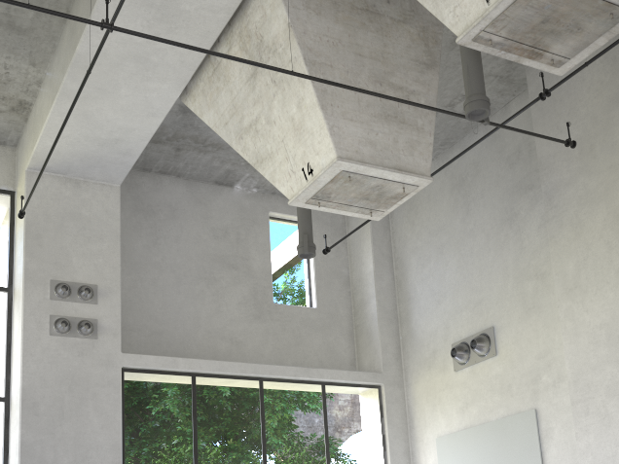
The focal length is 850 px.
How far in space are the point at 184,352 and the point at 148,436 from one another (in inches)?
737

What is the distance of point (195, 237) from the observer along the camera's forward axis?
48.3ft

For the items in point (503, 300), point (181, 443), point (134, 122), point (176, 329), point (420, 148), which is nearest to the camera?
point (420, 148)

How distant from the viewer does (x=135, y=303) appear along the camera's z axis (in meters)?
13.8

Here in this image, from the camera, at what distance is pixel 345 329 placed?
1549 centimetres

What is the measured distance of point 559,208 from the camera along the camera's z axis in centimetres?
1143

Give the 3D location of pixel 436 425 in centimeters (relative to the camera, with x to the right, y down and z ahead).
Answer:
(208, 315, 1369)

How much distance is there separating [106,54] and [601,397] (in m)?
7.19

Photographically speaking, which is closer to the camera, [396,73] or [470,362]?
[396,73]

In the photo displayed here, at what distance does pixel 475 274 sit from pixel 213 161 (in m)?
4.71

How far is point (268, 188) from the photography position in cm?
1561

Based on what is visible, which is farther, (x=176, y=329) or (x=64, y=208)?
(x=176, y=329)

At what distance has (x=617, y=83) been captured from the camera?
35.8 ft

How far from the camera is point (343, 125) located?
913 cm

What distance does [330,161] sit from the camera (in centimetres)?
906

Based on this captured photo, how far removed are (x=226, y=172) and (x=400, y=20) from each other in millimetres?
5601

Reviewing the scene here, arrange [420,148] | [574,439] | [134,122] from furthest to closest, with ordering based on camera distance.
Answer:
[134,122] → [574,439] → [420,148]

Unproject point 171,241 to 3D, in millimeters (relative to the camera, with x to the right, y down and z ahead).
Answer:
(-2303, 175, 14489)

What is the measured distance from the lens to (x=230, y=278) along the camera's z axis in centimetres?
1475

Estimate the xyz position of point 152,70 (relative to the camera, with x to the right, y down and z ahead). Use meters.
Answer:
(-1.91, -1.92, 10.87)

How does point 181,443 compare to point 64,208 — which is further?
point 181,443

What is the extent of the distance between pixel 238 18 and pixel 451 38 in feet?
10.6

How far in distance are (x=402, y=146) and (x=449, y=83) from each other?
3812 mm
